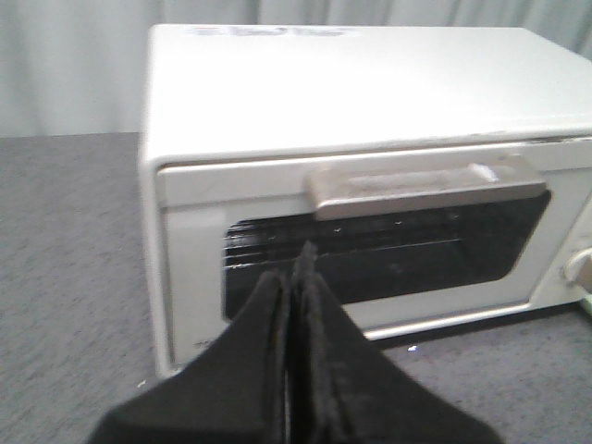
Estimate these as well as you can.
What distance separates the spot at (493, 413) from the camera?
About 34.0 cm
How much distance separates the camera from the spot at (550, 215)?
About 32.8 cm
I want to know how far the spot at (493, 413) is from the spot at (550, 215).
About 15.2 cm
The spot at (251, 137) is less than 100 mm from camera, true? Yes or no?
No
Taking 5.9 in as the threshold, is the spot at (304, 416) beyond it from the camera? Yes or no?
No
